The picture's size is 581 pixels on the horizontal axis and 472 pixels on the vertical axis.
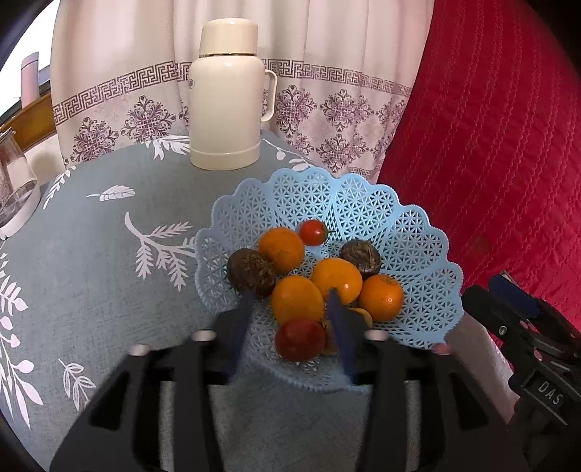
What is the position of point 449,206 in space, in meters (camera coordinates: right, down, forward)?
(0.664, -0.129, 0.741)

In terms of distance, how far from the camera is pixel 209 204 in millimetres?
264

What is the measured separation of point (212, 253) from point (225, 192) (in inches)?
6.04

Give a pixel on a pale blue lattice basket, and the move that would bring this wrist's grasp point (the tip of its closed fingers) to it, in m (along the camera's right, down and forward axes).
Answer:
(363, 207), offset (0.084, -0.068, 0.108)

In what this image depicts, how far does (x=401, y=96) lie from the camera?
2.451 ft

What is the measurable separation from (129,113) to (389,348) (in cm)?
61.5

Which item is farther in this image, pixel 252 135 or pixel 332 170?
pixel 332 170

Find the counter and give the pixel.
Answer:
(108, 261)

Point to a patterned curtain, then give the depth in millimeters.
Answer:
[326, 109], 641 millimeters

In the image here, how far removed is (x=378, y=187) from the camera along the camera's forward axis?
228mm

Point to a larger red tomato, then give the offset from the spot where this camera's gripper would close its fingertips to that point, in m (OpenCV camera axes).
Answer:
(299,340), offset (0.007, 0.022, -0.016)

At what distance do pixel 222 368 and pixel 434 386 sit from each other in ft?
0.231

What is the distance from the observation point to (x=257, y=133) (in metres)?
0.342

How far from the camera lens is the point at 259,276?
155 mm

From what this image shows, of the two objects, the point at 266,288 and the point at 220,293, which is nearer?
the point at 220,293

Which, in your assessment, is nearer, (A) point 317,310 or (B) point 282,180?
(A) point 317,310

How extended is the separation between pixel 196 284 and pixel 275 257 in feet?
0.236

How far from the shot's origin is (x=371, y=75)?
607 millimetres

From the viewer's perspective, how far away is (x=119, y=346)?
0.125 m

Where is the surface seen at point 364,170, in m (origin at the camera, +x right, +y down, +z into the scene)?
(0.326, -0.290, 0.896)

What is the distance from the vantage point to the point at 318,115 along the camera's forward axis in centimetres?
66.0
